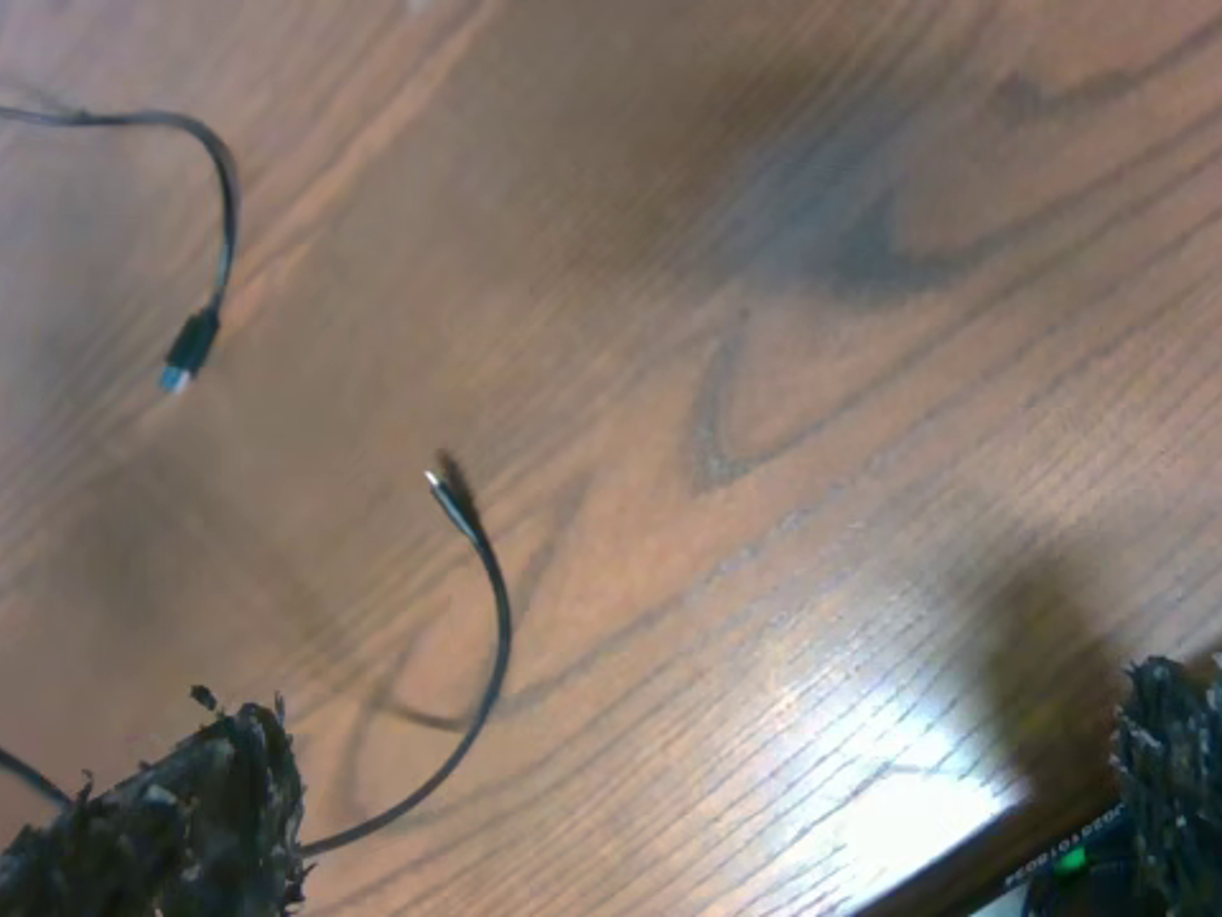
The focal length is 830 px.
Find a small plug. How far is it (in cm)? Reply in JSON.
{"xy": [187, 357], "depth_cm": 41.9}
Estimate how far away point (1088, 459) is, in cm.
27.6
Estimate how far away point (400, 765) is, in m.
0.37
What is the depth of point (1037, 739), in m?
0.28
